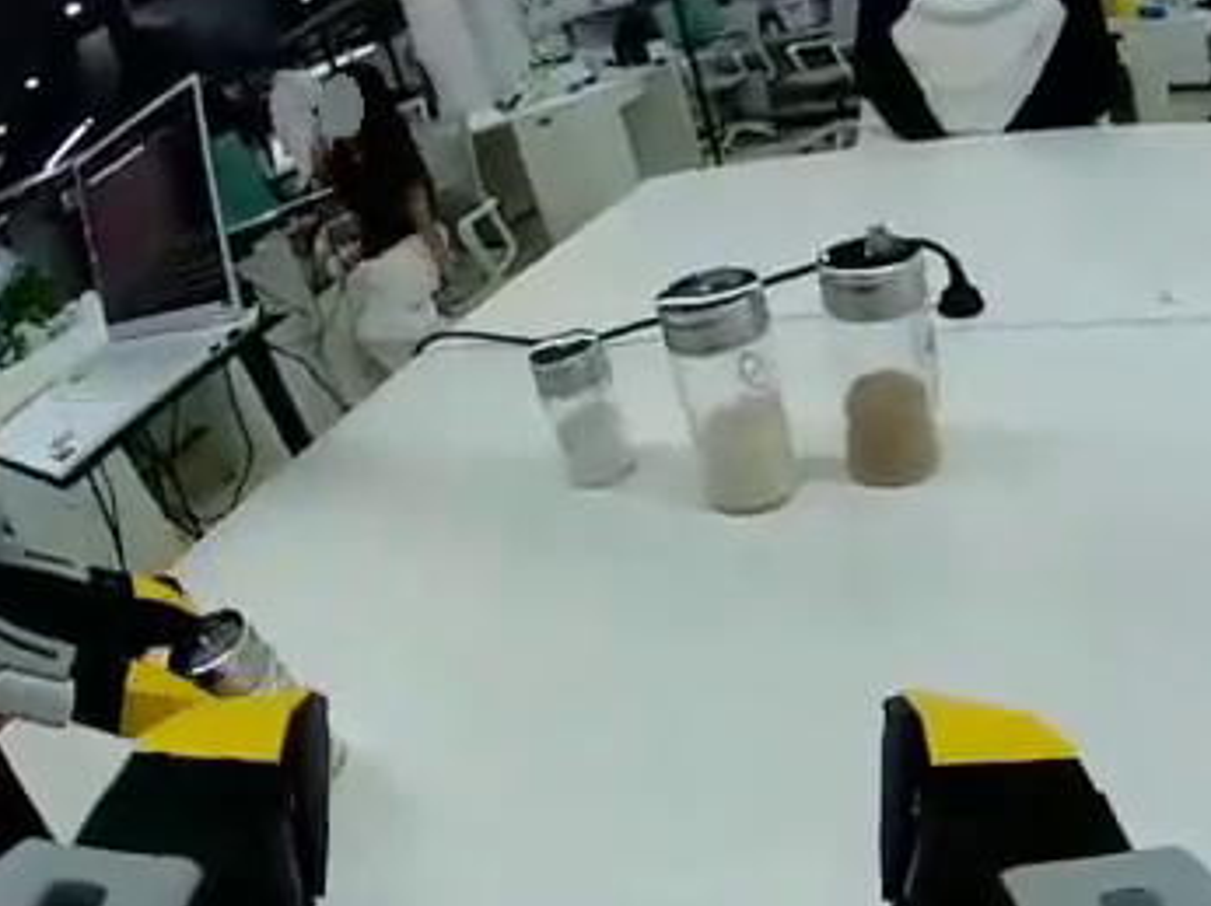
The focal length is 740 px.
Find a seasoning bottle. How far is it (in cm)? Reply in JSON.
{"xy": [719, 306], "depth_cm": 34.0}
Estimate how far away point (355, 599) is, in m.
0.42
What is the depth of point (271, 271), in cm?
202.3
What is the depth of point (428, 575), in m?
0.42
